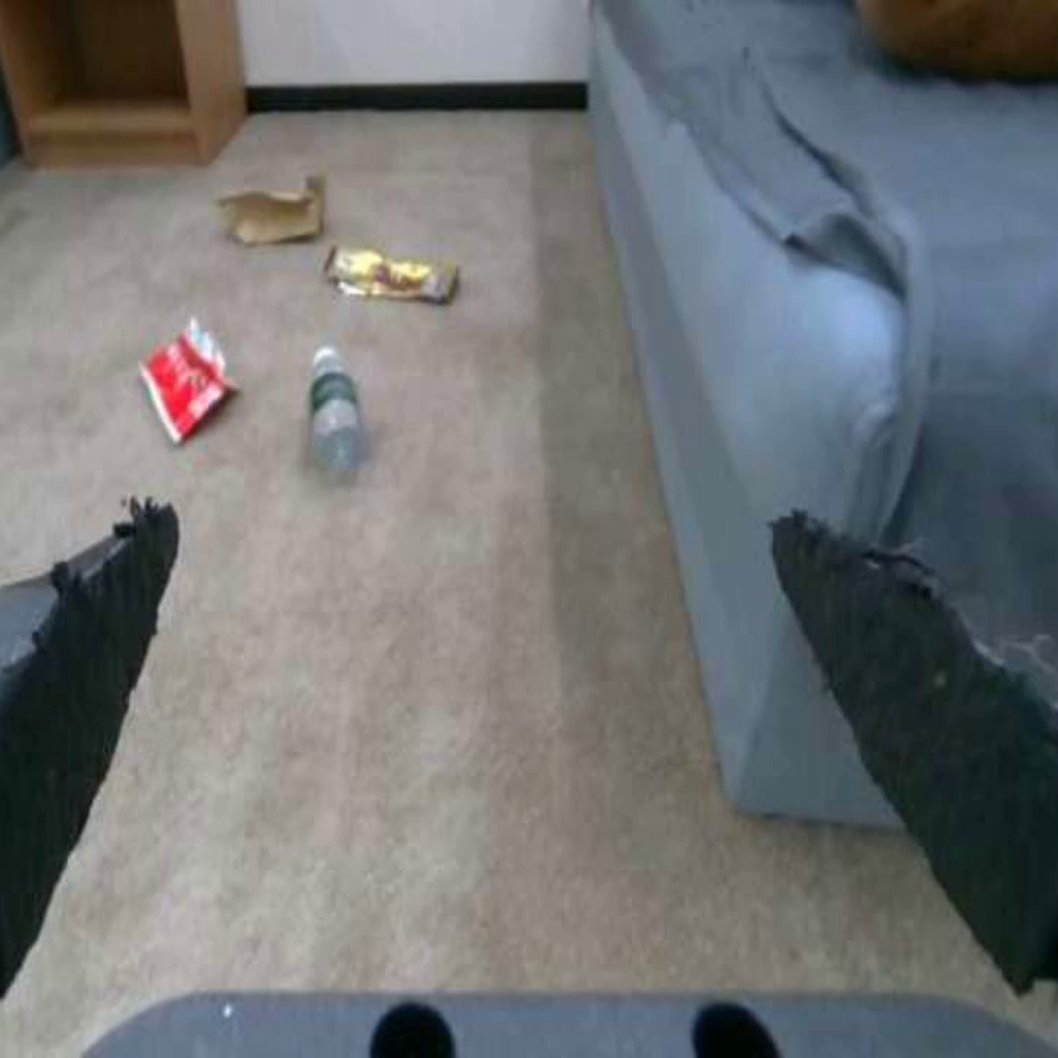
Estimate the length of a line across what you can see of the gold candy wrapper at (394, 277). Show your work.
Actual size: about 21.0 cm
Endpoints: (325, 266), (456, 288)
Apparent size = sqrt((456 - 325)^2 + (288 - 266)^2) = 133 px
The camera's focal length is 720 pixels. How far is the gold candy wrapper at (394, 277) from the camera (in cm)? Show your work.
Distance from the camera = focal length * actual size / apparent size = 720 * 21.0 / 133 = 113.7 cm
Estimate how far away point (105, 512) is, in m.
0.758
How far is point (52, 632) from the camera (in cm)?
8.3
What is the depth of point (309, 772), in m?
0.551
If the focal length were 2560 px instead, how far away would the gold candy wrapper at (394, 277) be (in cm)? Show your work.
Distance from the camera = focal length * actual size / apparent size = 2560 * 21.0 / 133 = 404.2 cm
